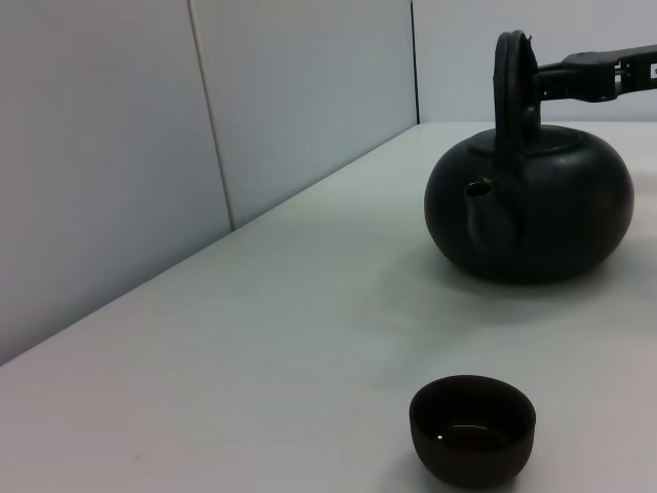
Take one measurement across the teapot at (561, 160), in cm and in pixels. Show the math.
Physical size ≈ 10.3 cm
Edge pixels: (463, 141), (629, 173)
Apparent size = sqrt((629 - 463)^2 + (173 - 141)^2) = 169 px
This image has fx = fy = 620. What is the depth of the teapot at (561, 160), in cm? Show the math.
Distance = focal length * physical size / apparent size = 620 * 10.3 / 169 = 37.8 cm
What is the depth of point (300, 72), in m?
0.633
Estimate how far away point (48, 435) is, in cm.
33.1
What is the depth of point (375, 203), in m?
0.596
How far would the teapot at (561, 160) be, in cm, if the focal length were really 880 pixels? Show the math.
Distance = focal length * physical size / apparent size = 880 * 10.3 / 169 = 53.6 cm
